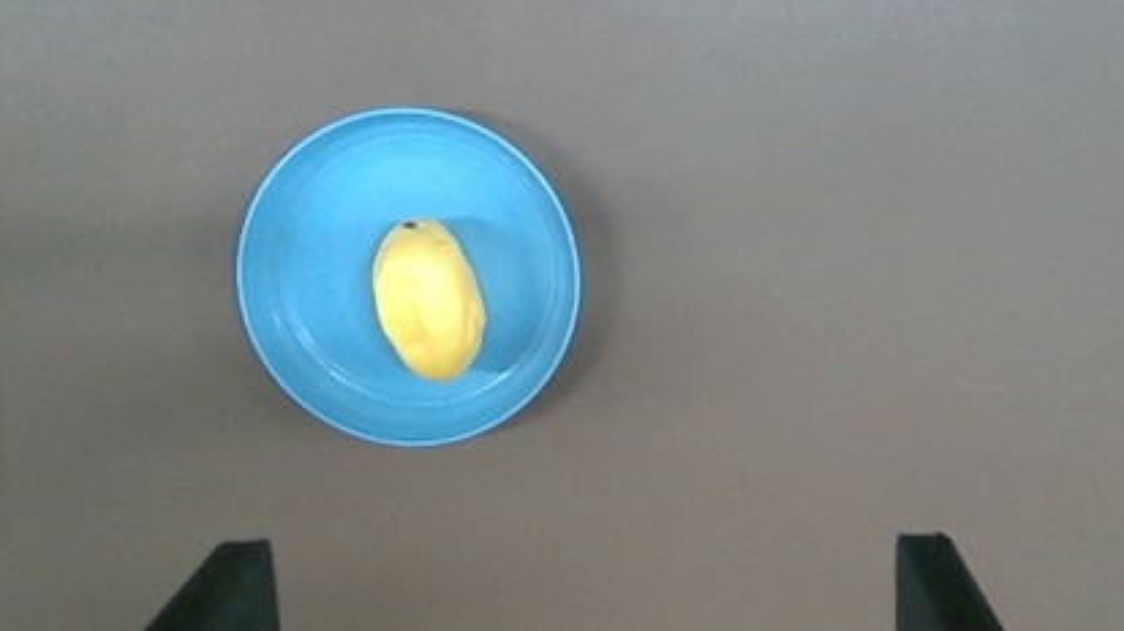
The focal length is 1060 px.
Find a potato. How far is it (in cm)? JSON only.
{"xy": [431, 300], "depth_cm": 55.7}
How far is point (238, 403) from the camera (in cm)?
63.2
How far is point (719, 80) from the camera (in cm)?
60.5
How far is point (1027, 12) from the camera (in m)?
0.598
